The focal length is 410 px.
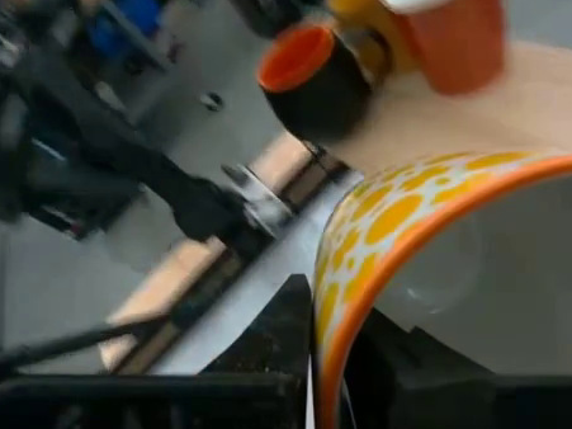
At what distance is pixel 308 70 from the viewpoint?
0.398 meters

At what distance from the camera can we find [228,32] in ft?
10.789

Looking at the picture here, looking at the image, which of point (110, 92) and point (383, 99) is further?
point (110, 92)

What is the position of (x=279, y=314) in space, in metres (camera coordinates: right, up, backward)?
(-0.001, -0.019, -0.080)

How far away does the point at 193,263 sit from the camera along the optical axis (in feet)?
2.423

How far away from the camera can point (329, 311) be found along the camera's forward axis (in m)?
0.074

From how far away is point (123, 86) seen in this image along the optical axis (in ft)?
9.743

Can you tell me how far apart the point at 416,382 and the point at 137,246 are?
8.393 feet

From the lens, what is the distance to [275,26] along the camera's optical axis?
2.677 meters

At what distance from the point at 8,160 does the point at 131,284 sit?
2.216m

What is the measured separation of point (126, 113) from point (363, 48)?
2.541m

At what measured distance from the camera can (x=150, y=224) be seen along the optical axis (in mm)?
2491

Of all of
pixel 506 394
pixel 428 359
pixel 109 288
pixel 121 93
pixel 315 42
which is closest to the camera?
pixel 506 394

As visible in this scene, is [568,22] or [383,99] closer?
[383,99]

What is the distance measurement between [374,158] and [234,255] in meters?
0.321

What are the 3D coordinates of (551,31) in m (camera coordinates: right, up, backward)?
(1.027, 0.710, -1.619)

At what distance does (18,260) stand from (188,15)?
2.736 m

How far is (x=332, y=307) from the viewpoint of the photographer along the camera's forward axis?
0.239 ft

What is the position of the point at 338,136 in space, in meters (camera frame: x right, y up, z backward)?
(0.057, 0.086, -0.457)

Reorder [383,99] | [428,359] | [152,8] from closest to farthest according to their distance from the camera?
[428,359], [383,99], [152,8]

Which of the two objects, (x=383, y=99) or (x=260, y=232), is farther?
(x=260, y=232)

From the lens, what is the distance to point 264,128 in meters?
2.319

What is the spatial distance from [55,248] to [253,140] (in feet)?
6.044
